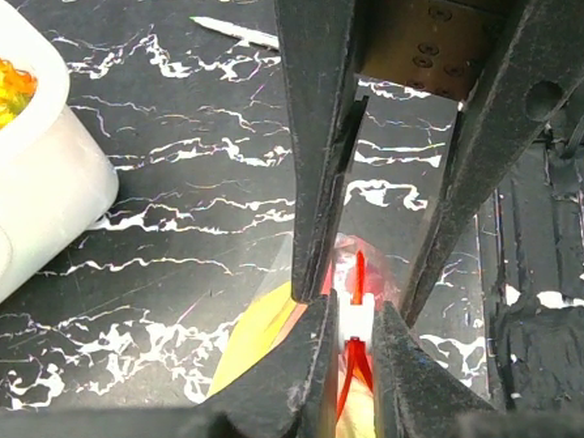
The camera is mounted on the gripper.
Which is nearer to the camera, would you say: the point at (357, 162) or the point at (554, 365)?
The point at (554, 365).
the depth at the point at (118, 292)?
454 mm.
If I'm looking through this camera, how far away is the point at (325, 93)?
133 mm.
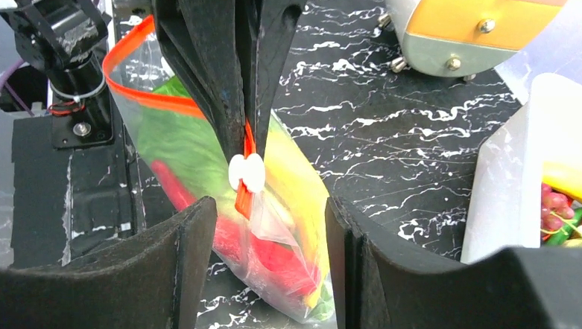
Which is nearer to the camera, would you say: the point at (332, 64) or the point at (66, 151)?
The point at (66, 151).
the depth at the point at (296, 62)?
558 mm.
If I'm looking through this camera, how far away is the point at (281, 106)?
503 mm.
